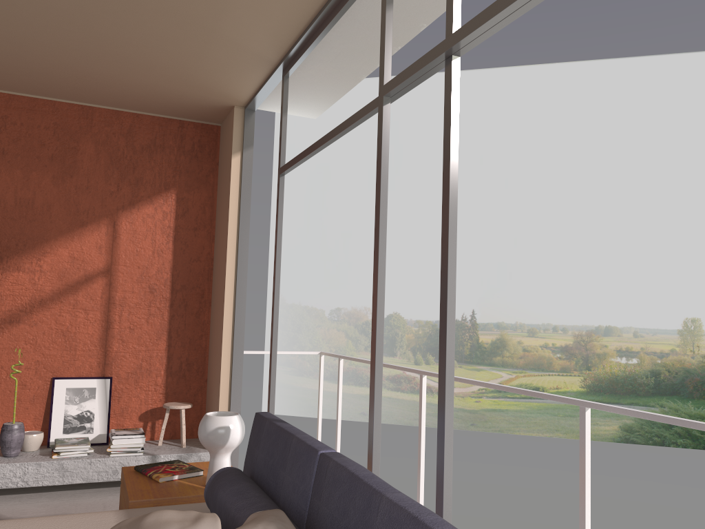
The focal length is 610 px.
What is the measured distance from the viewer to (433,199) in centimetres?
2187

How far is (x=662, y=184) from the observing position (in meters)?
19.8

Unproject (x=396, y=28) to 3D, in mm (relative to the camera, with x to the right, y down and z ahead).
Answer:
(271, -1441, 3730)

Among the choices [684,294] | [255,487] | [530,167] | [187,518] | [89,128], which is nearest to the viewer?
[187,518]

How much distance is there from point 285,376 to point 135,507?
20.4 metres

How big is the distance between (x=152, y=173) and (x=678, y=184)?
744 inches

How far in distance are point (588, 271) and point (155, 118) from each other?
17.6 metres

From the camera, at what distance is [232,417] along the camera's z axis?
2.93 m

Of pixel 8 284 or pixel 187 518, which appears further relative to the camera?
pixel 8 284

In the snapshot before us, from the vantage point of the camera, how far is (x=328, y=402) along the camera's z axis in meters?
22.3

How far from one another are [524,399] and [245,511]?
19.7 m

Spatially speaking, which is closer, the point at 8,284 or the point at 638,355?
the point at 8,284

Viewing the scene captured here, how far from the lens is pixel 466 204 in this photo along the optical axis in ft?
70.6

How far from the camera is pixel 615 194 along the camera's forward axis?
20.2 meters

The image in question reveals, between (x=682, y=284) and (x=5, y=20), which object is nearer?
(x=5, y=20)

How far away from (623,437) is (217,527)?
20.4 metres

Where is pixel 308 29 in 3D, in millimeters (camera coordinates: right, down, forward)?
(-266, -1429, 3711)

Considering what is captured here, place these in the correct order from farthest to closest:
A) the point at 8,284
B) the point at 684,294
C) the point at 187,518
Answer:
the point at 684,294
the point at 8,284
the point at 187,518

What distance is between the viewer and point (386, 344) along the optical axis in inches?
860

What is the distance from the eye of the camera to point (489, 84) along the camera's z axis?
21687 mm

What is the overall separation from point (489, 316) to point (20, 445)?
58.6 ft

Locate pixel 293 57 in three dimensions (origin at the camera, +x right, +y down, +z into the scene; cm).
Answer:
(-40, -140, 413)

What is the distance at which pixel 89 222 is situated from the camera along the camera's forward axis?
17.1ft
